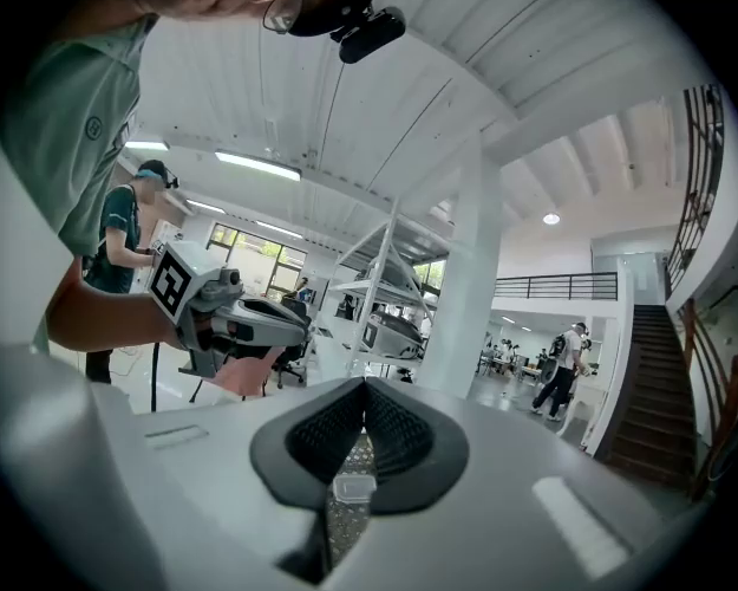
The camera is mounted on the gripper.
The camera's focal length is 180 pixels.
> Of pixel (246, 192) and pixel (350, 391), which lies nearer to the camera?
pixel (350, 391)
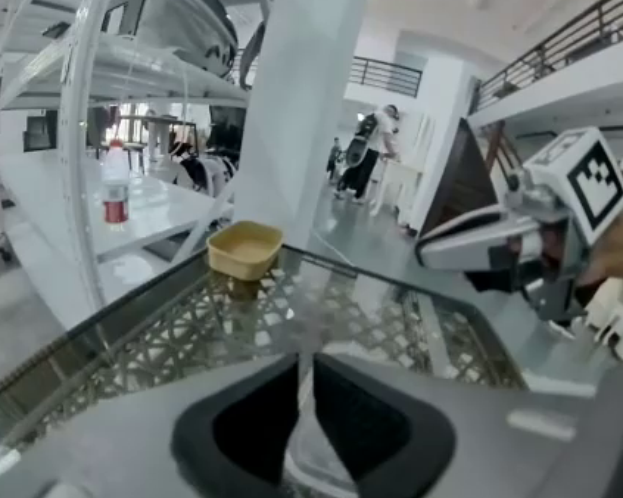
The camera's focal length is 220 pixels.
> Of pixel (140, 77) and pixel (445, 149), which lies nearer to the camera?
pixel (140, 77)
